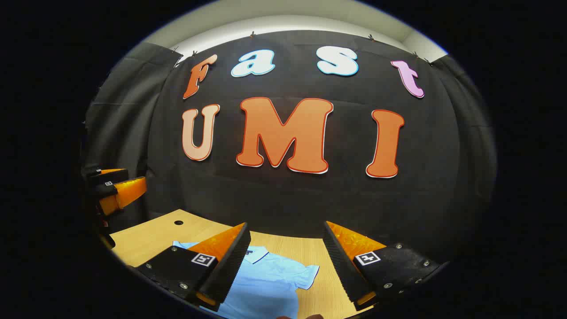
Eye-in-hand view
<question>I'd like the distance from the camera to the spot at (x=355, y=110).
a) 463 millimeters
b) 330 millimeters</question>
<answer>a</answer>
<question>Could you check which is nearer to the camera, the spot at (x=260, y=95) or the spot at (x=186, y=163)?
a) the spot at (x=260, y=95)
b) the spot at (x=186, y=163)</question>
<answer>a</answer>
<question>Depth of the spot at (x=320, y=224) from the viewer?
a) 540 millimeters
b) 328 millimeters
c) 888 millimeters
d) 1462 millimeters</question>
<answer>a</answer>
